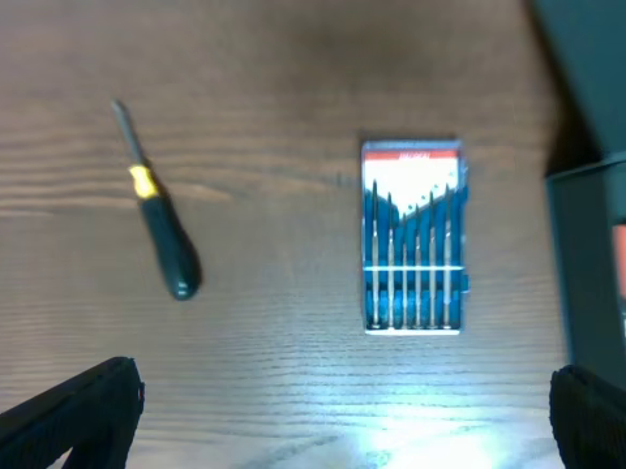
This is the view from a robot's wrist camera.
Query: Relative to where the hand is now, is the screwdriver seen at [172, 245] left or right?
Result: Left
Query: How far should you strafe to line up with the bit case seen at [414, 173]?
Result: Right by 1.8 inches
Query: Tell me how much farther the gripper must advance to line up with the bit case seen at [414, 173].
Result: About 8.5 inches
